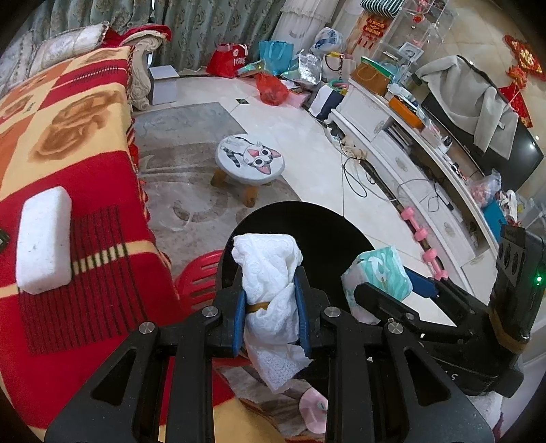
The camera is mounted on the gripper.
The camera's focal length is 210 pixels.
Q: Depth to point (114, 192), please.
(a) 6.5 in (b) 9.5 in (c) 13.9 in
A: a
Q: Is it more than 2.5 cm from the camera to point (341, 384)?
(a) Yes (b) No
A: a
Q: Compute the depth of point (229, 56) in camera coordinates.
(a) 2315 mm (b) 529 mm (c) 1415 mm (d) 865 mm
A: c
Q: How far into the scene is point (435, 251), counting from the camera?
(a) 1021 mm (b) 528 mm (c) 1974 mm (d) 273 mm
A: a
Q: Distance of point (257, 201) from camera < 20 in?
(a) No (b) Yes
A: a
